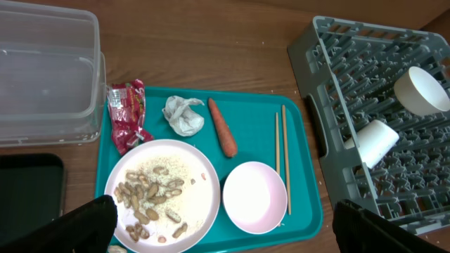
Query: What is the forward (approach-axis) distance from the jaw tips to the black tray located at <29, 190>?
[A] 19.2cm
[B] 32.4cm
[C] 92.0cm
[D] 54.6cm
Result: A
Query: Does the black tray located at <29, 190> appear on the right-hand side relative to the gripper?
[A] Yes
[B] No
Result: B
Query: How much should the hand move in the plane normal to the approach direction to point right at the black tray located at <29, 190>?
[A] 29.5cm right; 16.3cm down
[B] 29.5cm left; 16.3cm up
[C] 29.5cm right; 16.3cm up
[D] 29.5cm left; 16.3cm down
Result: D
